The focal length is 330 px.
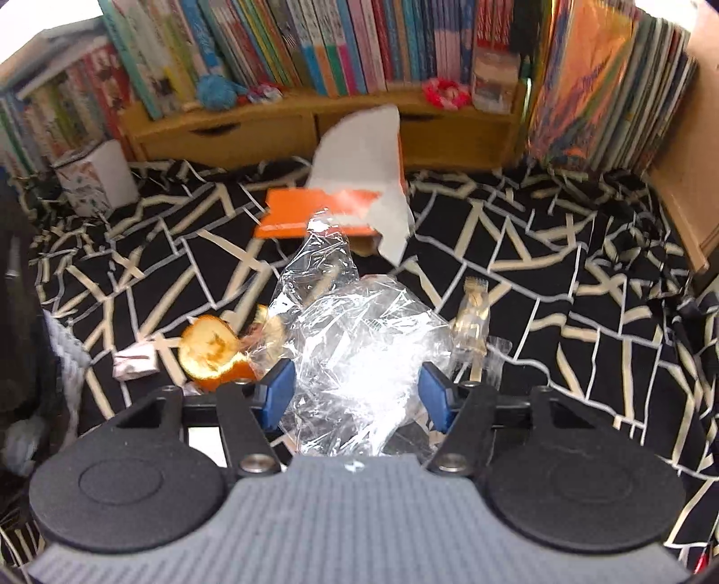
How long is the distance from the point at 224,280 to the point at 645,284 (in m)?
0.422

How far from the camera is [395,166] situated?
1.080 ft

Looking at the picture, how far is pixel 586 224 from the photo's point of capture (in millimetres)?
306

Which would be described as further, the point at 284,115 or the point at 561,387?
the point at 284,115

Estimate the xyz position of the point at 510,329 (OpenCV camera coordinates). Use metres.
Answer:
(0.126, 0.033, 0.254)

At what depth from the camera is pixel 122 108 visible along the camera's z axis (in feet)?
1.048

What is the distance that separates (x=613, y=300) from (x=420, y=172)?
0.849 feet

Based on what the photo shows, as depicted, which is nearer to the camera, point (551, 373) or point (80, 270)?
point (551, 373)

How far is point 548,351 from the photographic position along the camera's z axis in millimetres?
233

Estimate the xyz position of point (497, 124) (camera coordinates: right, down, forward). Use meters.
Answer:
(0.165, -0.193, 0.337)

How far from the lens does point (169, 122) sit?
352 millimetres

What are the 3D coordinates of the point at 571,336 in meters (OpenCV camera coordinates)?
(0.186, 0.041, 0.246)

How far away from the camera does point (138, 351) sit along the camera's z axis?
239 mm

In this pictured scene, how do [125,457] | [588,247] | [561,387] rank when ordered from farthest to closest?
1. [588,247]
2. [561,387]
3. [125,457]

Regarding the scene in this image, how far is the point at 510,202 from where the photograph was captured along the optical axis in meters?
0.338

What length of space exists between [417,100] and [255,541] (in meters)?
0.400

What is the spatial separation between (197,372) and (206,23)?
0.403 m

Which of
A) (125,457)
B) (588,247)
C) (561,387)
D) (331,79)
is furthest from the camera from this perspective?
(331,79)

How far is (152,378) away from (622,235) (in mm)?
481

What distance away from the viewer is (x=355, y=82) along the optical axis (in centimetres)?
33.2

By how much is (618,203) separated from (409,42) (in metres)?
0.311

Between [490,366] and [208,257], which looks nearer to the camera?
[490,366]

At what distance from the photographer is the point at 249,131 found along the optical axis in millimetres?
360
